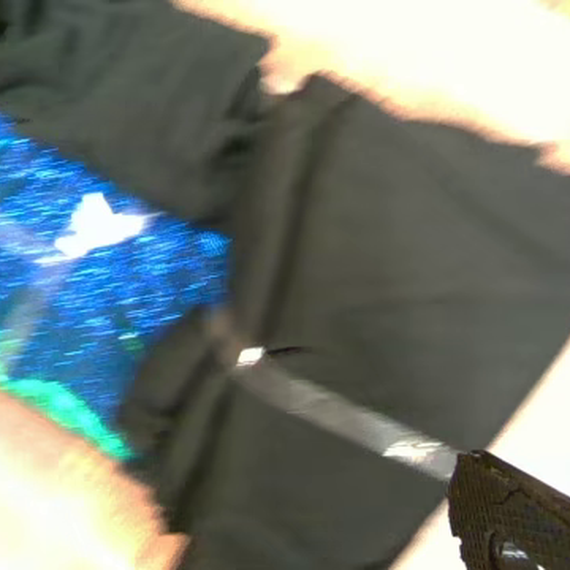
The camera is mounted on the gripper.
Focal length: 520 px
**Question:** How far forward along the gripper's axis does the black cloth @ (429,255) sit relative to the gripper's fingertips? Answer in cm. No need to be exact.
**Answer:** 14

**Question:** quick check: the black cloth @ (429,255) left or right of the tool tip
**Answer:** right

